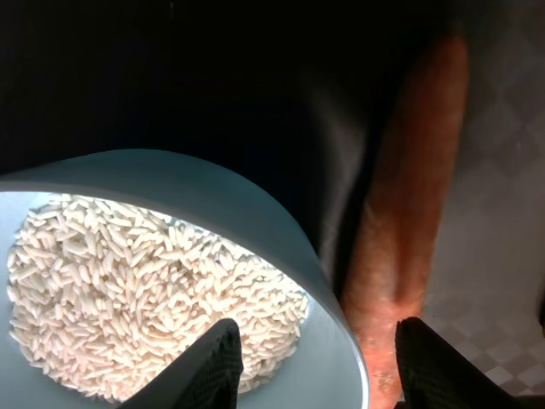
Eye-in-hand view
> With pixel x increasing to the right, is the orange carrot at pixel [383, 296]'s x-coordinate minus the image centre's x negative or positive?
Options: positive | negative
positive
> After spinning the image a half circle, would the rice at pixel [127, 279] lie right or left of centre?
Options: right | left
right
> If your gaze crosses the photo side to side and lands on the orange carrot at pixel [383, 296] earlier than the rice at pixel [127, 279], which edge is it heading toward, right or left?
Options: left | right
left
